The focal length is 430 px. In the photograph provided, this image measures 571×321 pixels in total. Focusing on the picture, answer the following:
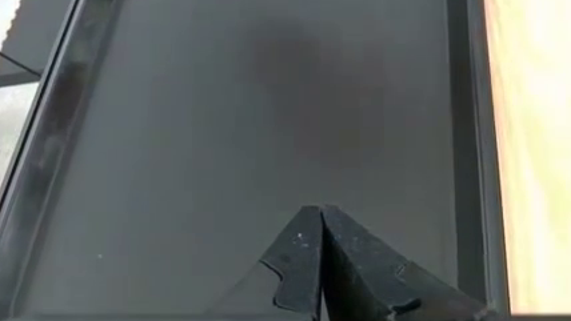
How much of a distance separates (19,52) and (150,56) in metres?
1.932

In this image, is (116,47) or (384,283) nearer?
(384,283)

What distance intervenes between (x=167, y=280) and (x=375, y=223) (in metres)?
0.141

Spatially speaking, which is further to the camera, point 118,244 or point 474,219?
point 118,244

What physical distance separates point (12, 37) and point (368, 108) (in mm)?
2233

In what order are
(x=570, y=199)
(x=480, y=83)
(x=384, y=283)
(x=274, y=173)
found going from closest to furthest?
(x=384, y=283)
(x=570, y=199)
(x=480, y=83)
(x=274, y=173)

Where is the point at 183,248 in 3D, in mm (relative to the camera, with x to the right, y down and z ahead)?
(-69, 59, 289)

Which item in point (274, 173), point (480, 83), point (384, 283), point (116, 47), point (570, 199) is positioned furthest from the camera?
point (116, 47)

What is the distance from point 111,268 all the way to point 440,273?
0.717ft

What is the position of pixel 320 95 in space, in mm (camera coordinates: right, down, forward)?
(24, -45, 300)

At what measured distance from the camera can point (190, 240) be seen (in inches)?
11.42

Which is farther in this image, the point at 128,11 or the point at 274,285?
the point at 128,11

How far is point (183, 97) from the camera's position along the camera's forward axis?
1.124 ft

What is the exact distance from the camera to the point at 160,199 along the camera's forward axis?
0.312 meters

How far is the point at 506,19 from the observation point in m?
0.276

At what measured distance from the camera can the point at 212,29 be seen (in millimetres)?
362

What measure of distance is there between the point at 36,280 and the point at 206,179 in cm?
15.3

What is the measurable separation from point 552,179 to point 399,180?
8.0 centimetres

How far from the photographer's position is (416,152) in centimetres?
26.1

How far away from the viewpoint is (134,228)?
0.310 metres

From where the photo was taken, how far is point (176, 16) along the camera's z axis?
1.263 ft

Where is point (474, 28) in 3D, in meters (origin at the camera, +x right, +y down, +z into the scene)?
(0.115, -0.081, 0.263)

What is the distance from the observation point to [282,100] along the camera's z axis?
1.014 feet
